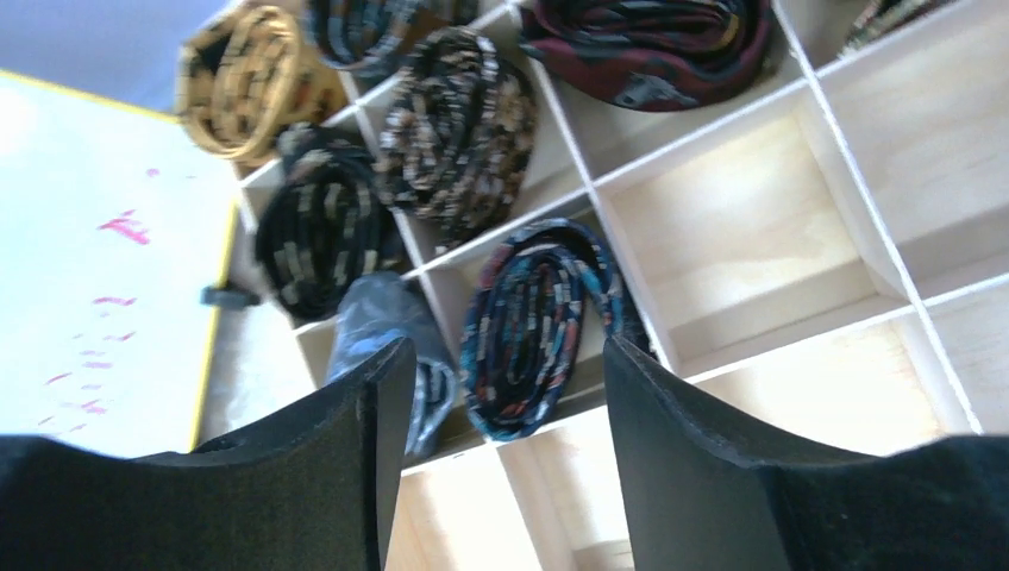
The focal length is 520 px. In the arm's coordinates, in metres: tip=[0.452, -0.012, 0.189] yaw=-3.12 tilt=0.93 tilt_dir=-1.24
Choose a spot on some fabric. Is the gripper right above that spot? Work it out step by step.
Fabric: at (657, 56)
Going straight down, the gripper lands at: (595, 319)
Error right in the image ≈ 0.030 m
Error up in the image ≈ 0.116 m
Image right, in the arm's axes = (cos(yaw), sin(yaw)) = (cos(-3.12), sin(-3.12)) = (-1.000, -0.022)
Image up, in the arm's axes = (-sin(yaw), cos(yaw)) = (0.022, -1.000)
Move = error right × image right + error up × image up = 0.030 × (-1.000, -0.022) + 0.116 × (0.022, -1.000) = (-0.027, -0.117) m
Target = tip + move = (0.452, -0.012) + (-0.027, -0.117) = (0.425, -0.129) m
Length of the move = √((-0.027)² + (-0.117)²) = 0.120 m
Lined up (within 0.02 m)? 0.120 ≥ 0.02, so no
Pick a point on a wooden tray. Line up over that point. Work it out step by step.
Wooden tray: at (796, 207)
Going straight down, the gripper lands at: (595, 319)
Error right in the image ≈ 0.092 m
Error up in the image ≈ 0.057 m
Image right, in the arm's axes = (cos(yaw), sin(yaw)) = (cos(-3.12), sin(-3.12)) = (-1.000, -0.022)
Image up, in the arm's axes = (-sin(yaw), cos(yaw)) = (0.022, -1.000)
Move = error right × image right + error up × image up = 0.092 × (-1.000, -0.022) + 0.057 × (0.022, -1.000) = (-0.091, -0.059) m
Target = tip + move = (0.452, -0.012) + (-0.091, -0.059) = (0.361, -0.071) m
Length of the move = √((-0.091)² + (-0.059)²) = 0.108 m
Lined up before the move (within 0.02 m)? 0.108 ≥ 0.02, so no
